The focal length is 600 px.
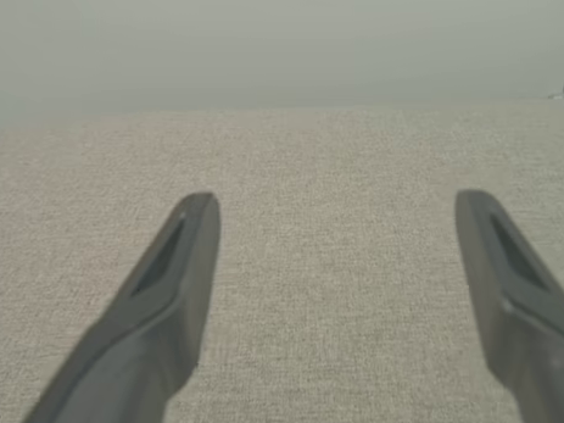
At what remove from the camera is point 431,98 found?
0.76m

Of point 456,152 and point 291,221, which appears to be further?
point 456,152

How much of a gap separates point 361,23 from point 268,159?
0.39 metres

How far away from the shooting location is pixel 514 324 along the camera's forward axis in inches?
3.05

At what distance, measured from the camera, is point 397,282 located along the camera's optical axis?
0.950 feet

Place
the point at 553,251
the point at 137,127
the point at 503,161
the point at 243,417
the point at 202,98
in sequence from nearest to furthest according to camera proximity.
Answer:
the point at 243,417
the point at 553,251
the point at 503,161
the point at 137,127
the point at 202,98

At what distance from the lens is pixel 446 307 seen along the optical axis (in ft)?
0.89

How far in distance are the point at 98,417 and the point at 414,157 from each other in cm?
34.4

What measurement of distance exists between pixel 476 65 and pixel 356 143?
402 mm

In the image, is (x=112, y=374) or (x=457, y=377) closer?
(x=112, y=374)

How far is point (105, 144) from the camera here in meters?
0.45

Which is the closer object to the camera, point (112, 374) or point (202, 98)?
point (112, 374)

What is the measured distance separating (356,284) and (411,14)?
514 millimetres

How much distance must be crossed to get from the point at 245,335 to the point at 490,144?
22.6cm

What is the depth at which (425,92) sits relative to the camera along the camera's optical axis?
0.76 m

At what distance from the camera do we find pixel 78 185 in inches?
15.83

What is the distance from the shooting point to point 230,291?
11.69 inches

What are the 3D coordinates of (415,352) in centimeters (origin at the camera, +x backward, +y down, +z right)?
(-25.4, 6.1, 5.8)

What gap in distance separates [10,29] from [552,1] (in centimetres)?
67.1

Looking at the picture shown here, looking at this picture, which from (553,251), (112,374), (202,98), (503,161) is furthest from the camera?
(202,98)

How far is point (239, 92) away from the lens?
2.558ft

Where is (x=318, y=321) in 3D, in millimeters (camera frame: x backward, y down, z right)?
(-275, 50, 17)

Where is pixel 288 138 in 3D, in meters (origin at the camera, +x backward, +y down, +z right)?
(-0.434, -0.054, 0.005)
